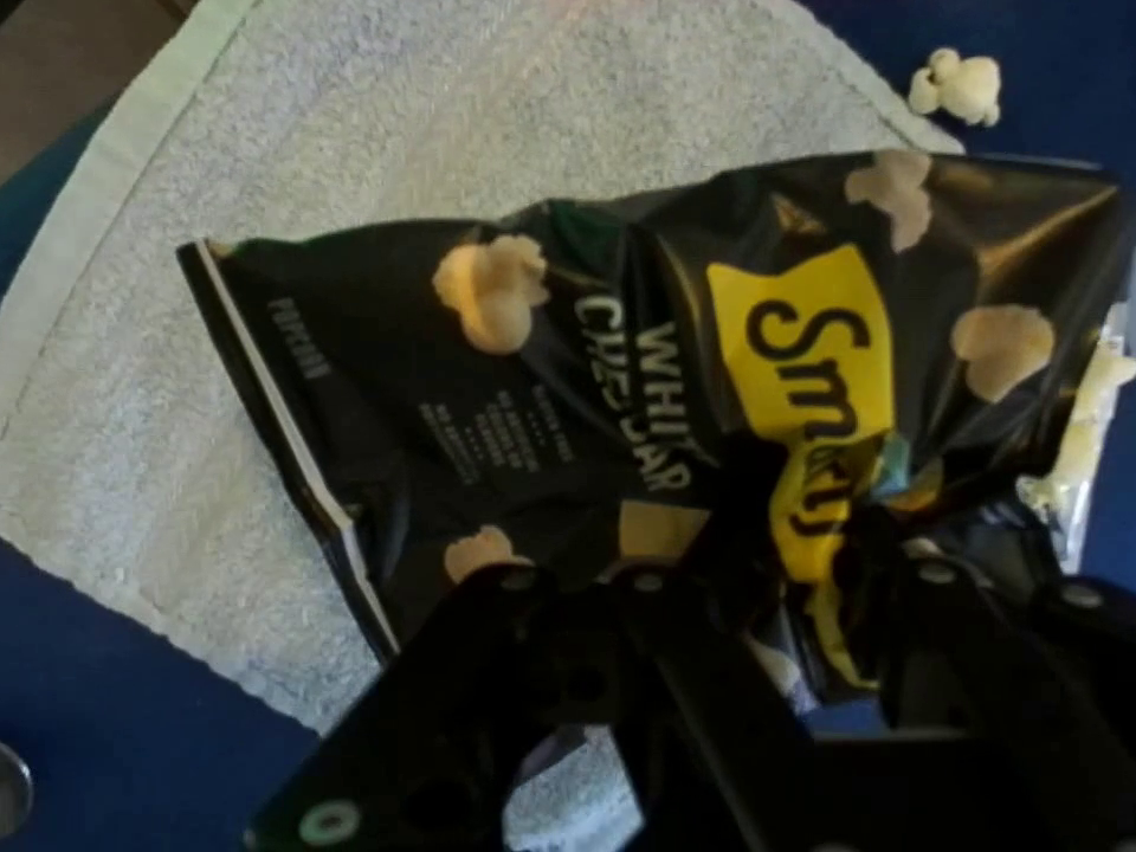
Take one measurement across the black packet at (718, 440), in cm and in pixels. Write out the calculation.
Real span ≈ 13.0 cm
Endpoints: (295, 499), (1073, 392)
Apparent span = √((1073 - 295)² + (499 - 392)²) = 785 px
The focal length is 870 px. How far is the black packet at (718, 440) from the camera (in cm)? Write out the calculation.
Distance = focal length · real span / apparent span = 870 · 13.0 / 785 = 14.4 cm
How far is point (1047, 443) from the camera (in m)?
0.14
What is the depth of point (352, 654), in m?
0.25
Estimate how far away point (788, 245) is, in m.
0.13
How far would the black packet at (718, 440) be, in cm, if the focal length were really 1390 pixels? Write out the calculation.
Distance = focal length · real span / apparent span = 1390 · 13.0 / 785 = 23.0 cm
